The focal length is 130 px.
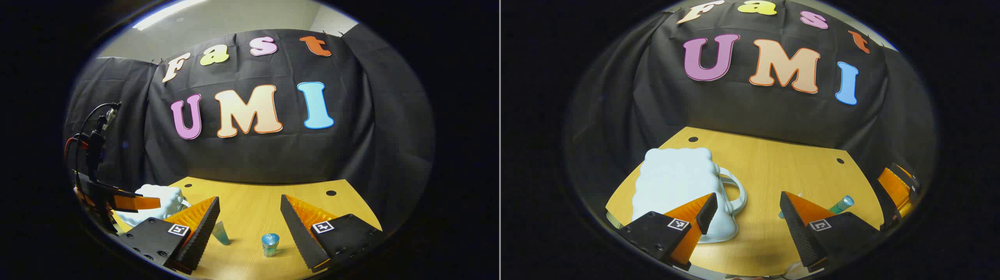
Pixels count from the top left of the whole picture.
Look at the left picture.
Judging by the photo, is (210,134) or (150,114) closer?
(210,134)

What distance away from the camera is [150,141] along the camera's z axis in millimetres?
854

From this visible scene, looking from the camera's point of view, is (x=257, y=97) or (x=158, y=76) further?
(x=158, y=76)

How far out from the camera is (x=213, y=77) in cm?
68.3

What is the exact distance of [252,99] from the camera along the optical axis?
0.647 metres

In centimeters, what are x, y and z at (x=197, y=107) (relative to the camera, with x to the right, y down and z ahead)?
(-31.7, -26.3, 69.6)

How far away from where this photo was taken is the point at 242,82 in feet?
2.136

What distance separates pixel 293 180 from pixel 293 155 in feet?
0.547

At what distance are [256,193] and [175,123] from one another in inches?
29.25

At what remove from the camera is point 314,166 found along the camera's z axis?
615mm

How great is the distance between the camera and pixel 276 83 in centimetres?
61.3

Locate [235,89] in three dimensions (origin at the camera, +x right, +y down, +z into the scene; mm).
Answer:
(-76, -361, 663)

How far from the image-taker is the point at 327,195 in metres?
0.468

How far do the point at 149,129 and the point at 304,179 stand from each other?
1.280m

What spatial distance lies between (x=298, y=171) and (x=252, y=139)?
1.073ft

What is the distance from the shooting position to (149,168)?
2.814 feet

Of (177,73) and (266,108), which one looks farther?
(177,73)
